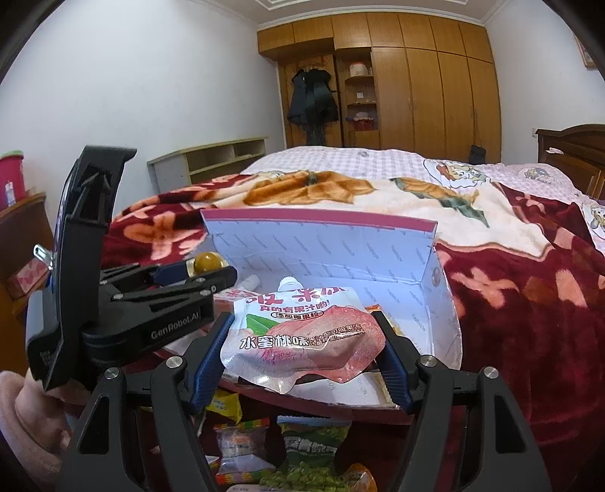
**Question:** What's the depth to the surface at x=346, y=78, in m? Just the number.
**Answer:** 2.438

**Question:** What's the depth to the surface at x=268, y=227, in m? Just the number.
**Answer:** 0.262

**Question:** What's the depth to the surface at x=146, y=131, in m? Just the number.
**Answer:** 1.217

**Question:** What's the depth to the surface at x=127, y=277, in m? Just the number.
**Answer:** 0.150

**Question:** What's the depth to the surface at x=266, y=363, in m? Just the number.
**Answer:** 0.085

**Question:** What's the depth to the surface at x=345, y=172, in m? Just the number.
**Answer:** 0.801

